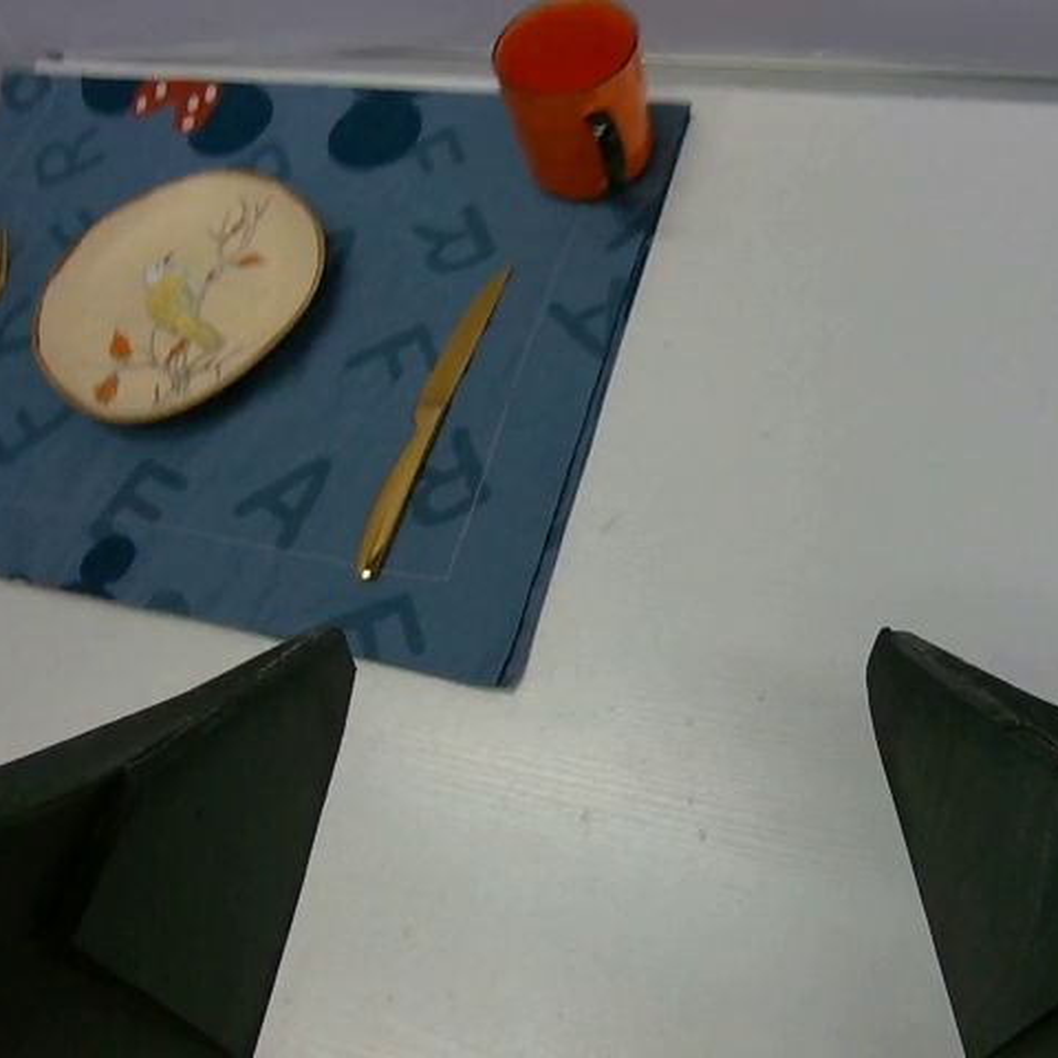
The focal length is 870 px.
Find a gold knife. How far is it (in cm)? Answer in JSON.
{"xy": [437, 397], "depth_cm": 50.6}
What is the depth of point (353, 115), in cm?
63.5
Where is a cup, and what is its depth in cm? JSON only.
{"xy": [569, 65], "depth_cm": 53.1}
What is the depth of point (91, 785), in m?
0.08
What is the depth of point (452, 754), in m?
0.41
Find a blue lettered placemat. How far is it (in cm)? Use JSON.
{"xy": [221, 516], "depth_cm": 49.5}
